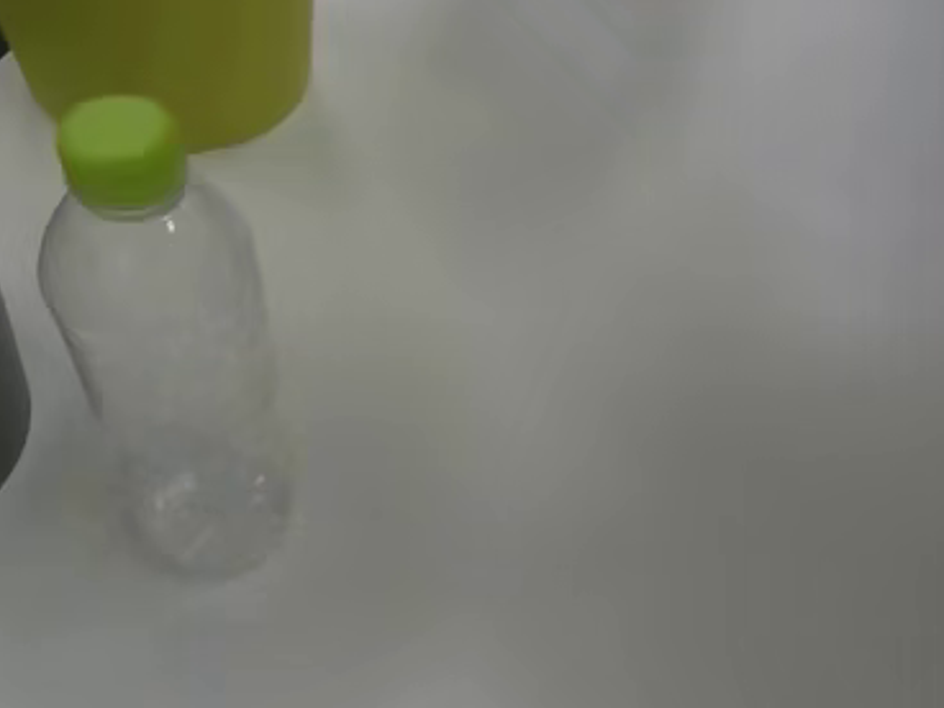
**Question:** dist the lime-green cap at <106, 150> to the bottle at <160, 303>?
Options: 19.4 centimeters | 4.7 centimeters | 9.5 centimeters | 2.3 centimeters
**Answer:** 4.7 centimeters

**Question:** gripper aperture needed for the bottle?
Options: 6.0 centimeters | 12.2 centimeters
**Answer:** 6.0 centimeters

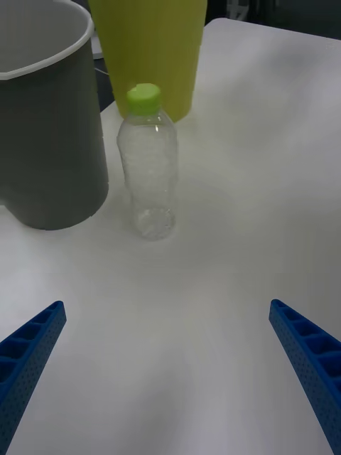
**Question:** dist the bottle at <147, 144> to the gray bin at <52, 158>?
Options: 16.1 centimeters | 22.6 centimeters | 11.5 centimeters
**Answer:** 11.5 centimeters

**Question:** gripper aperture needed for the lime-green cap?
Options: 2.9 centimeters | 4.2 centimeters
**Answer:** 2.9 centimeters

